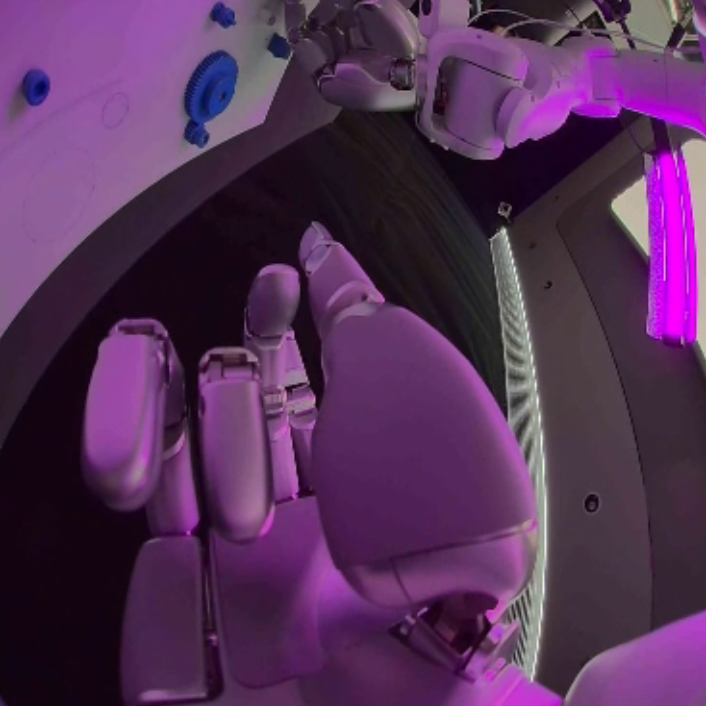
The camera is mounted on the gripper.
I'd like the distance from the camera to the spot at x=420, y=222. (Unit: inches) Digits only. 60.3
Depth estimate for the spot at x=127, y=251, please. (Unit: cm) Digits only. 22.0
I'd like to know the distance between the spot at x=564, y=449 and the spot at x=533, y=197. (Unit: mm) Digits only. 2407
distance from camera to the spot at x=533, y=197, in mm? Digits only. 2352
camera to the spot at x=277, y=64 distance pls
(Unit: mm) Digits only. 234
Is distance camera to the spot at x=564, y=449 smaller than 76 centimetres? No
